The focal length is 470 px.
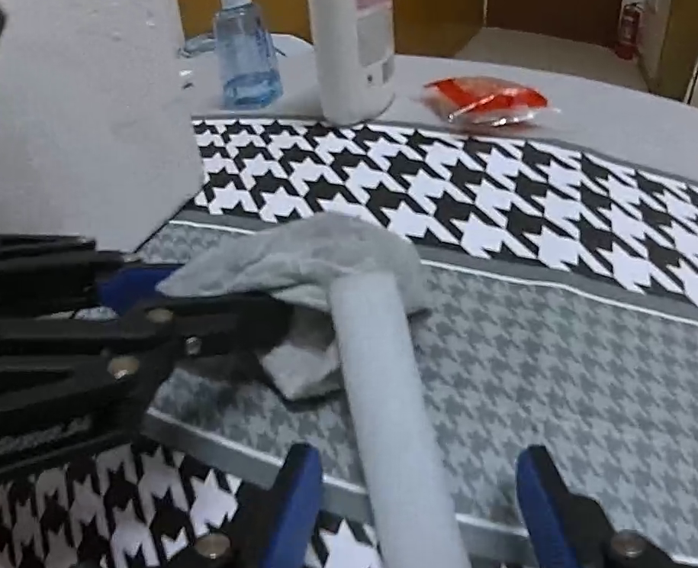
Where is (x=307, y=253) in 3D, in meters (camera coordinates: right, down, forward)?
(-0.014, -0.010, 0.153)

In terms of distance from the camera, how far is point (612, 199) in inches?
8.89

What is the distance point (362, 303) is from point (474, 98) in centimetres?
20.2

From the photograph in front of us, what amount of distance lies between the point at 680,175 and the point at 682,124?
10.1 cm

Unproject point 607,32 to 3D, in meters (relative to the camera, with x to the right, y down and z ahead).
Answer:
(1.861, -2.001, 2.801)

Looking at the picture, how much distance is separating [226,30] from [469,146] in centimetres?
21.6

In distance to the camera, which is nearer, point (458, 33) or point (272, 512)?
point (272, 512)

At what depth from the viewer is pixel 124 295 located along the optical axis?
145 millimetres

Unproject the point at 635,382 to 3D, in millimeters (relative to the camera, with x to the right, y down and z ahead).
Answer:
(104, 35, 145)

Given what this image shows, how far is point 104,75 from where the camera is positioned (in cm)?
18.6

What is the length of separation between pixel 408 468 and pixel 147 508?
92mm

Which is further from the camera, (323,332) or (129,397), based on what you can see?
(323,332)

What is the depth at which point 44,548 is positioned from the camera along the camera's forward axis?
0.126 meters

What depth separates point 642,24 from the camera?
8.138 feet

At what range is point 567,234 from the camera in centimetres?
20.5

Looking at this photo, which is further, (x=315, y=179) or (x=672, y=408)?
(x=315, y=179)

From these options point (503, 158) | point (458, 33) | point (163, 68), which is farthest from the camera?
point (458, 33)

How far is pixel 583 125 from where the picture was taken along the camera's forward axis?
0.290 metres

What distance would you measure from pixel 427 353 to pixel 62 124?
0.190m

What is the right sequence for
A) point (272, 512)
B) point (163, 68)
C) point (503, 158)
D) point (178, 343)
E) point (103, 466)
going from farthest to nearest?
point (503, 158) > point (163, 68) > point (103, 466) > point (178, 343) > point (272, 512)

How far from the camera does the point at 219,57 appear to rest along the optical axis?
0.347 m

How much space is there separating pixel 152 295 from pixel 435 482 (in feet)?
0.355

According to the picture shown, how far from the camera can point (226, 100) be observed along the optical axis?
14.62 inches
